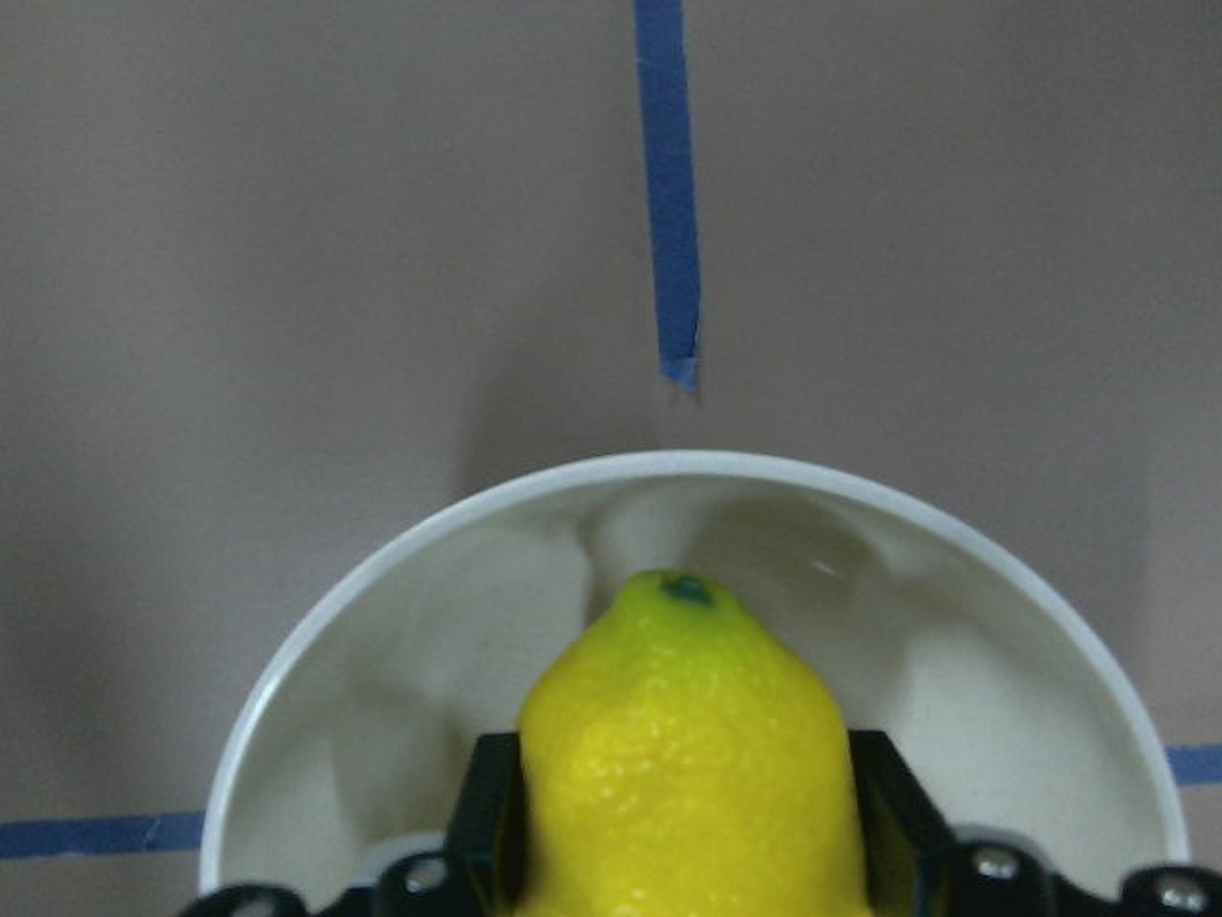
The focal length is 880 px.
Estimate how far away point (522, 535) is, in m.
0.19
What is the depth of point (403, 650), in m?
0.18
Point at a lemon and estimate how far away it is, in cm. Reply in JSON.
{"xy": [690, 765], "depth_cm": 13.0}
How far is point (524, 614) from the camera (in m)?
0.20
